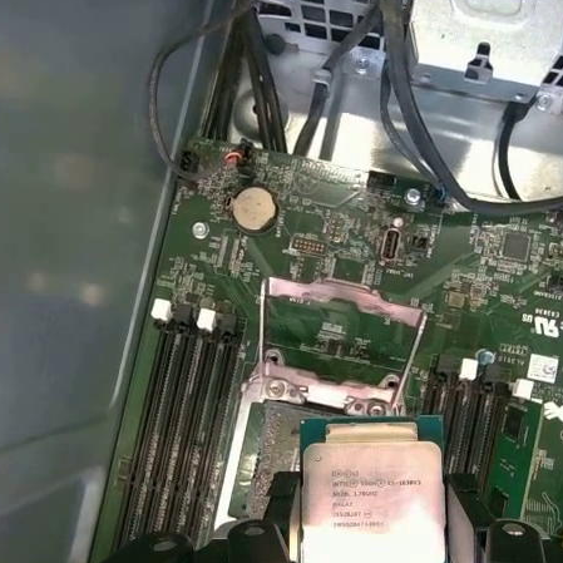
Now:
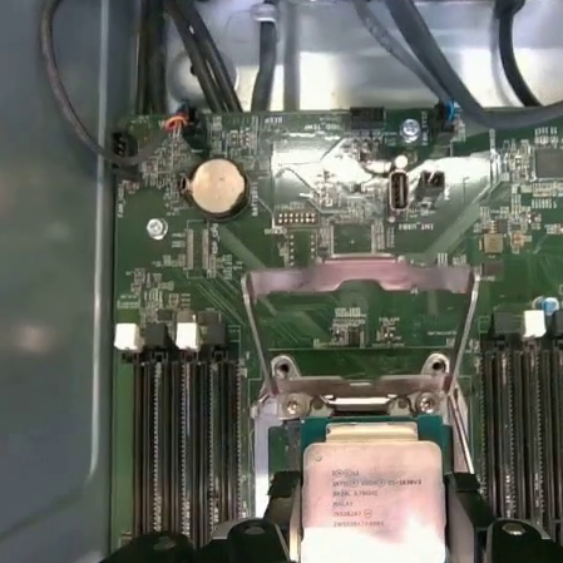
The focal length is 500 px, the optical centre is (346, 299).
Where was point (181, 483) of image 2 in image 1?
[175, 429]
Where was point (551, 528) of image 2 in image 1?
hidden
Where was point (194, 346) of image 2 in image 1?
[210, 328]
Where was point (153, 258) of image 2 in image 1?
[192, 252]
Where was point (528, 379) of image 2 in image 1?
[458, 410]
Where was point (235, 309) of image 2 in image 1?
[246, 305]
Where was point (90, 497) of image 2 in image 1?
[106, 423]
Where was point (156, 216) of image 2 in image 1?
[201, 220]
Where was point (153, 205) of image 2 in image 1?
[201, 211]
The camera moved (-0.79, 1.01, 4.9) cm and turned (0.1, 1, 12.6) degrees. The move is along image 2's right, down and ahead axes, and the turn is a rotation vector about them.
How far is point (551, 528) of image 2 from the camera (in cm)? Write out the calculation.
In image 1: hidden, so can't triangulate
Depth: about 17.2 cm
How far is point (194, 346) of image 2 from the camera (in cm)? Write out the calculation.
In image 1: (210, 328)
Lens distortion: small
Corrected for the turn = (210, 328) rotated by (-0.1, -1, -12.6) degrees = (210, 359)
Disparity in x = 210 - 194 = 16 px
Pixels from centre = 210 - 346 = -136 px
Depth = (focal length * move right - pixels from centre * move ahead) / disparity = (500 * (-0.79) - (-136) * 4.9) / 16 = (-395 - (-666.4)) / 16 = 271.4 / 16 = 17.0 cm
